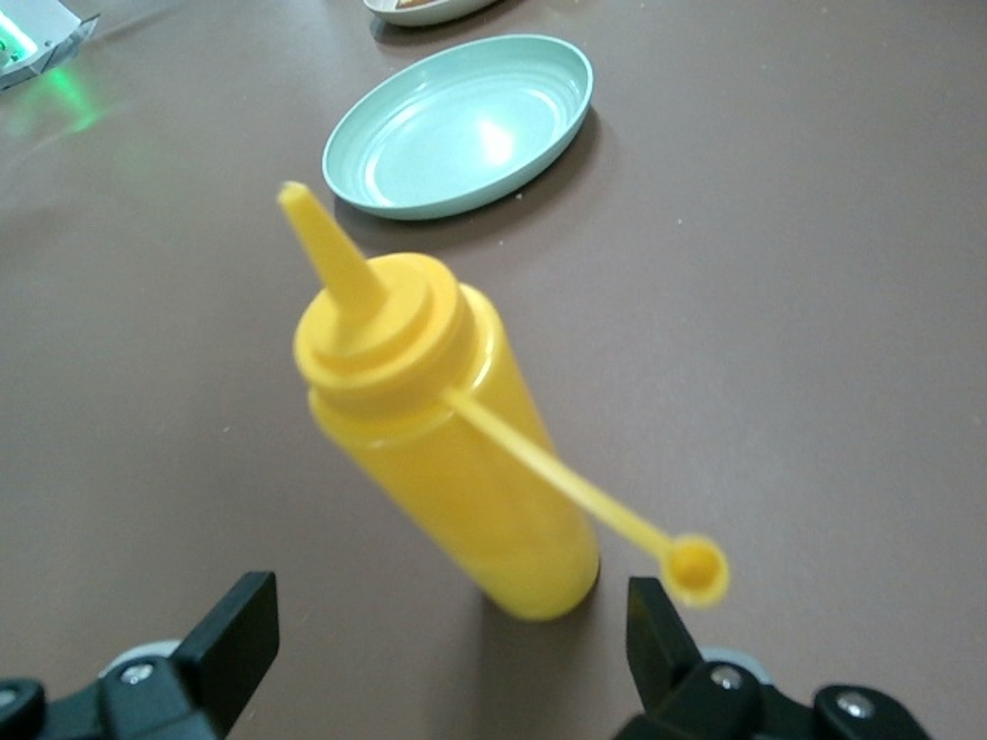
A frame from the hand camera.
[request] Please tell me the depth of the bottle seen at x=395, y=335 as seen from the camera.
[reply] 112 millimetres
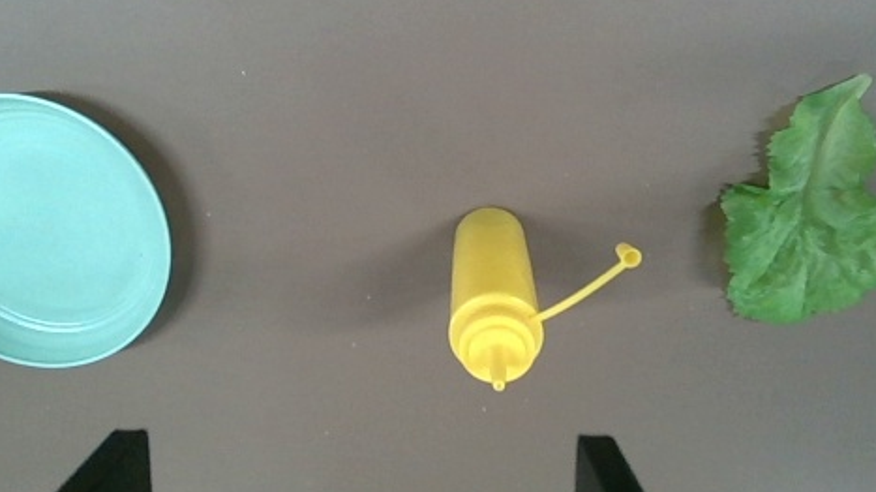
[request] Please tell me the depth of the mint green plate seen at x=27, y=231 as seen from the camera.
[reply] 507 millimetres
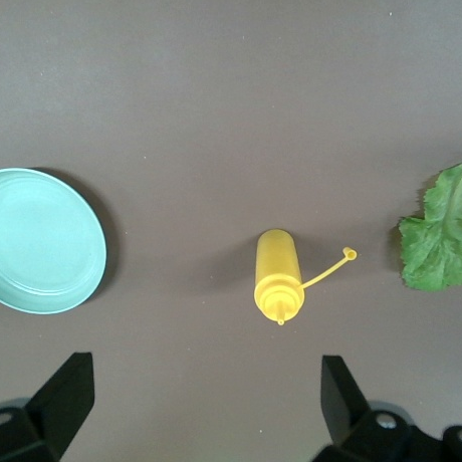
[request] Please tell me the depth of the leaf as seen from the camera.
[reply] 478 millimetres
